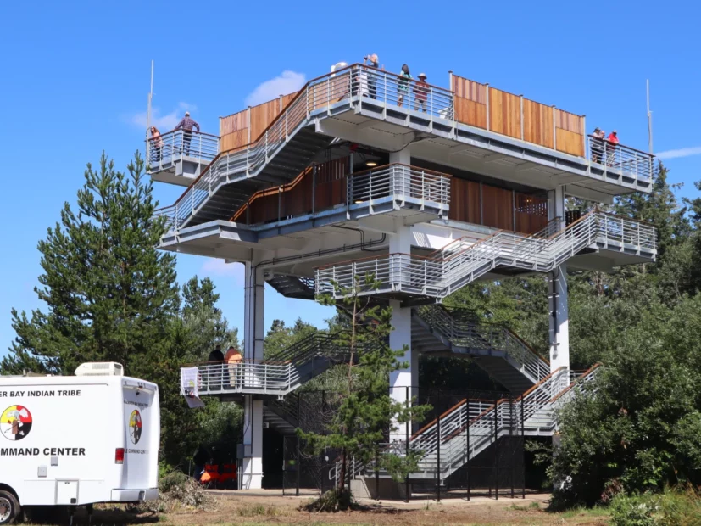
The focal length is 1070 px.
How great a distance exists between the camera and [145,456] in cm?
2309

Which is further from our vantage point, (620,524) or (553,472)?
(553,472)

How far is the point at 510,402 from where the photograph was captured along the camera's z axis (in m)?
35.3

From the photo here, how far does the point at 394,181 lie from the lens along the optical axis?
3385 centimetres

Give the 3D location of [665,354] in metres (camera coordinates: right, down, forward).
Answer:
(7.50, 2.17, 25.71)

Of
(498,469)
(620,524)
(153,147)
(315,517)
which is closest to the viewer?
(620,524)

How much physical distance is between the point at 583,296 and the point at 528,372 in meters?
24.0

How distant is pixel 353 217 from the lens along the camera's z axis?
1360 inches

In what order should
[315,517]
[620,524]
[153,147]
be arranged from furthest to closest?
1. [153,147]
2. [315,517]
3. [620,524]

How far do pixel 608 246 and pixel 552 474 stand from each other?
14803 millimetres

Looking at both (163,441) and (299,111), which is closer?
(299,111)

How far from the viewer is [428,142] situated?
35.5 meters

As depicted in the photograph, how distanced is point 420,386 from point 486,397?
1101 cm

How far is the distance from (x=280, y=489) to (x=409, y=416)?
11380 millimetres

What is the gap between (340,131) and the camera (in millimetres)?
33384

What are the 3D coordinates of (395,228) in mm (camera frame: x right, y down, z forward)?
(1476, -1130, 35228)

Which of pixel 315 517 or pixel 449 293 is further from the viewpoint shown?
pixel 449 293

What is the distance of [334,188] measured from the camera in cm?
3675

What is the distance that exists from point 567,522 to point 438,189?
14.2 meters

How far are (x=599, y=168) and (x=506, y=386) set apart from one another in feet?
30.3

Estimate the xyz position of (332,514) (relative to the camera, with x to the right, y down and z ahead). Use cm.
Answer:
(-44, 618, 2628)

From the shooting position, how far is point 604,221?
40668mm

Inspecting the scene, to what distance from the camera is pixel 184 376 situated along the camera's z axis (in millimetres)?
38472
